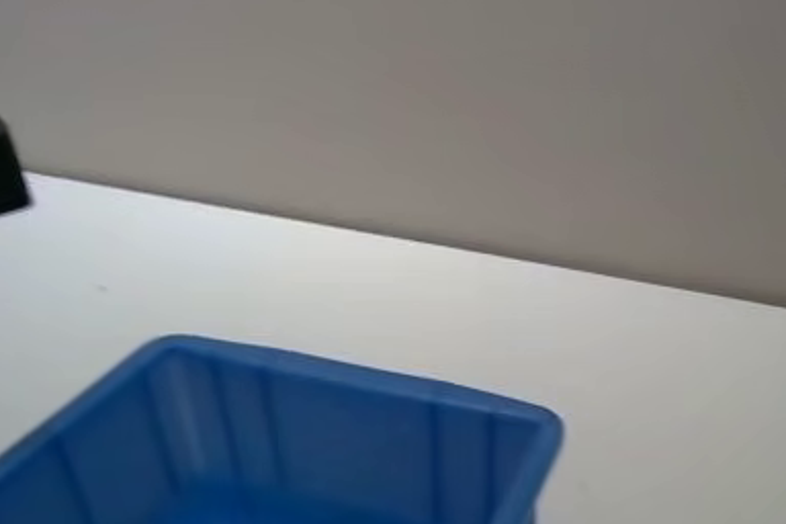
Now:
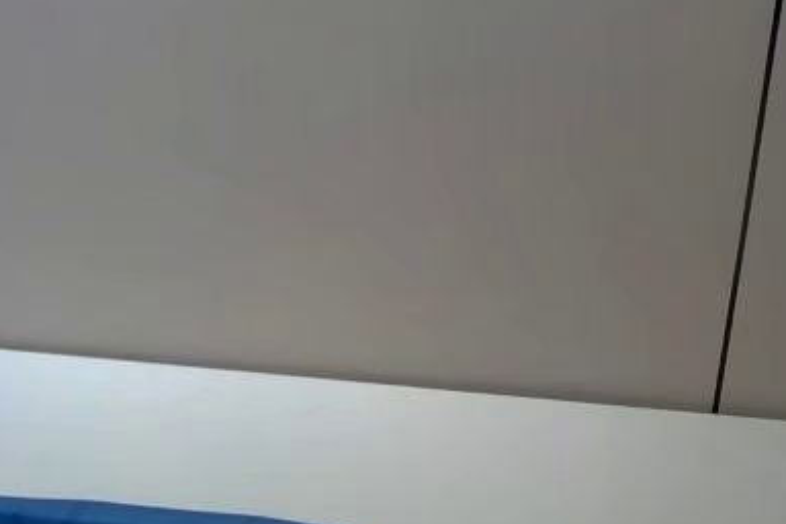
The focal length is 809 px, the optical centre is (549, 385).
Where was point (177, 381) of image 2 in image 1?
[350, 245]
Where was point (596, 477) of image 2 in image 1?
[784, 386]
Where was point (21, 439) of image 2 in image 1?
[204, 287]
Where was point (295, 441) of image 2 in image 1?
[468, 315]
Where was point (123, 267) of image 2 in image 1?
[305, 123]
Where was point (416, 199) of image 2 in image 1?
[616, 66]
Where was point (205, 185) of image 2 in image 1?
[394, 38]
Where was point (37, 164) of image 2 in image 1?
[230, 8]
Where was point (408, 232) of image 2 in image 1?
[602, 102]
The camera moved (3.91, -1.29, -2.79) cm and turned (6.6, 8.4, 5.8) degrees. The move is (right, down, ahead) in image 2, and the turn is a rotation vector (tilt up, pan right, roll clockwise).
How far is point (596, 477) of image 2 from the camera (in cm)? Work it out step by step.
Match in image 1: (784, 386)
Lens distortion: small
Without the rotation = (784, 386) rotated by (-6.6, -8.4, -5.8) degrees = (664, 461)
Parallax in x = 664 − 596 = 68 px
Pixels from centre = 664 − 549 = 115 px
Depth = (focal length × move right − pixels from centre × move ahead) / parallax = (809 × 3.91 − 115 × (-2.79)) / 68 = (3163.19 − (-320.85)) / 68 = 3484.04 / 68 = 51.2 cm
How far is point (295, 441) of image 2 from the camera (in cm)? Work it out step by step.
Match in image 1: (468, 315)
Lens distortion: small
Without the rotation = (468, 315) rotated by (-6.6, -8.4, -5.8) degrees = (344, 423)
Parallax in x = 344 − 295 = 49 px
Pixels from centre = 344 − 549 = -205 px
Depth = (focal length × move right − pixels from centre × move ahead) / parallax = (809 × 3.91 − (-205) × (-2.79)) / 49 = (3163.19 − 571.95) / 49 = 2591.24 / 49 = 52.9 cm
